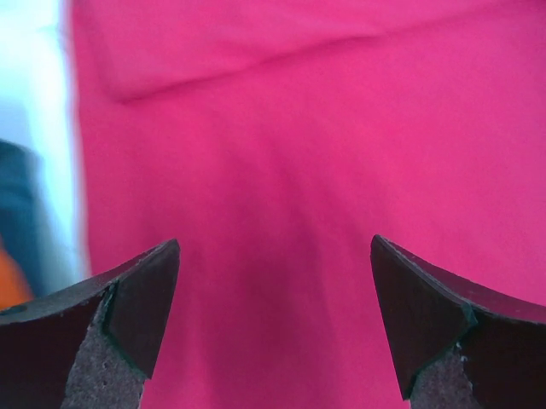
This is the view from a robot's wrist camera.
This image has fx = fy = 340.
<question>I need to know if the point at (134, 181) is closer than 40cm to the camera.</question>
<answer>yes</answer>
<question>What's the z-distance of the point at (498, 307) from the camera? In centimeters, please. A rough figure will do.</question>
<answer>7cm, roughly.</answer>
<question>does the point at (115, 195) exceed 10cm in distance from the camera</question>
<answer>yes</answer>
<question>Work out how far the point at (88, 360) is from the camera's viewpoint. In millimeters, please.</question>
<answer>It's roughly 78mm from the lens.</answer>
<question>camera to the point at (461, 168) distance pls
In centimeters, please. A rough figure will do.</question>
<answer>I'd say 23cm.</answer>
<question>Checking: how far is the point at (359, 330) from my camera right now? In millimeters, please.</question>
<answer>Somewhere near 185mm.</answer>
